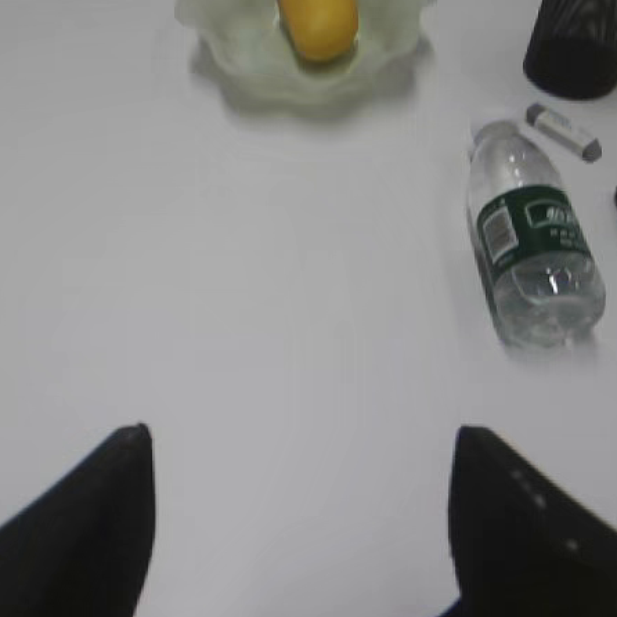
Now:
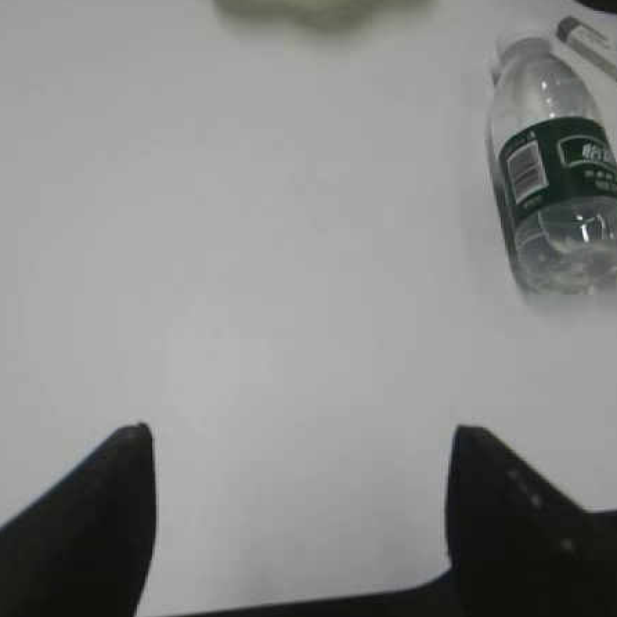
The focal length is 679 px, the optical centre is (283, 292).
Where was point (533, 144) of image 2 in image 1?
[504, 210]
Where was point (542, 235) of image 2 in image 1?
[516, 289]
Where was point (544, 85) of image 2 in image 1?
[512, 158]
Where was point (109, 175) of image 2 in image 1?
[125, 248]
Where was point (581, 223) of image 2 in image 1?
[550, 276]
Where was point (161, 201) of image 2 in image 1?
[172, 270]
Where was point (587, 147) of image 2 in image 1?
[551, 210]
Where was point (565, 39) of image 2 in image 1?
[532, 123]
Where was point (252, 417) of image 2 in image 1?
[256, 461]
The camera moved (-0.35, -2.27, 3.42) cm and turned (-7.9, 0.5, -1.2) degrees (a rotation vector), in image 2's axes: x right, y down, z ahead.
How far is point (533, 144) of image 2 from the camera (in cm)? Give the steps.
Same point in image 1: (504, 210)
Lens distortion: small
Corrected for the turn = (504, 210) rotated by (7.9, -0.5, 1.2) degrees = (506, 118)
Shift in x = 506 - 533 = -27 px
Pixels from centre = 506 - 283 = 223 px
Depth = (focal length * move right - pixels from centre * move ahead) / shift = (679 * (-0.35) - 223 * 3.42) / (-27) = (-237.65 - 762.66) / (-27) = -1000.31 / (-27) = 37.0 cm
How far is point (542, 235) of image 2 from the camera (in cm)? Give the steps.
Same point in image 1: (516, 289)
Lens distortion: small
Corrected for the turn = (516, 289) rotated by (7.9, -0.5, 1.2) degrees = (513, 200)
Shift in y = 200 - 235 = -35 px
Pixels from centre = 200 - 292 = -92 px
Depth = (focal length * move down - pixels from centre * move ahead) / shift = (679 * (-2.27) - (-92) * 3.42) / (-35) = (-1541.33 - (-314.64)) / (-35) = -1226.69 / (-35) = 35.0 cm
